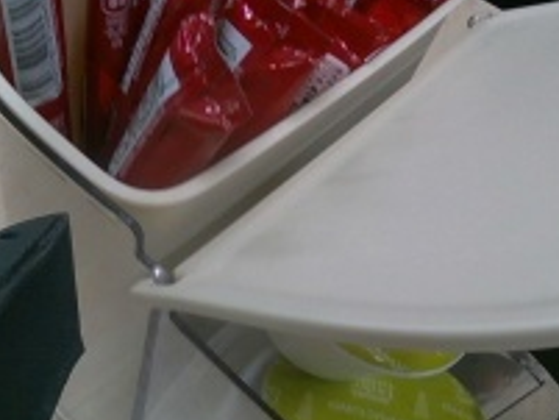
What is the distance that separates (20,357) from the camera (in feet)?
0.253

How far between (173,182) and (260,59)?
32 millimetres

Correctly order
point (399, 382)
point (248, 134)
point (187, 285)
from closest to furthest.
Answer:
point (187, 285), point (248, 134), point (399, 382)

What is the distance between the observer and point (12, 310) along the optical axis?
7.4 cm

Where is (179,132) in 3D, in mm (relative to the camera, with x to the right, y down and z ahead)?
(-19, -15, 116)

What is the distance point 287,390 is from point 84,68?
96 mm

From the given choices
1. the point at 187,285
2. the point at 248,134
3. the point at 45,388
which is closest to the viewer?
the point at 45,388

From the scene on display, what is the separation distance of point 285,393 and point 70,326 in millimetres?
65

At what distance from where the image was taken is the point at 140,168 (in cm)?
12.7

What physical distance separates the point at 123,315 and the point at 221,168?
3.9 centimetres

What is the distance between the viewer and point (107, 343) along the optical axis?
0.459 ft

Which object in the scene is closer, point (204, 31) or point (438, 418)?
point (204, 31)

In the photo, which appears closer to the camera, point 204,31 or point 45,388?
point 45,388

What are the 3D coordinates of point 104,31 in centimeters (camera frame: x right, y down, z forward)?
(-4.3, -4.3, 14.4)

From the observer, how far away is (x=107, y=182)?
0.343 ft

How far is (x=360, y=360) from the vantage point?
5.41 inches

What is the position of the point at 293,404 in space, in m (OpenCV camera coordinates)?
(0.003, 0.045, 0.141)

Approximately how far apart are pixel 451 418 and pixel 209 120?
8.9 cm

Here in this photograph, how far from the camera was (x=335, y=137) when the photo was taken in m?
0.146

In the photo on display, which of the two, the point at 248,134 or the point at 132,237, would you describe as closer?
the point at 132,237

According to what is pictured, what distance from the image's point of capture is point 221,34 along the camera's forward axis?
13.3 centimetres

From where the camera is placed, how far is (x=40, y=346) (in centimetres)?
8.4

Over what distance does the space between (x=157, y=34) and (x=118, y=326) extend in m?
0.066
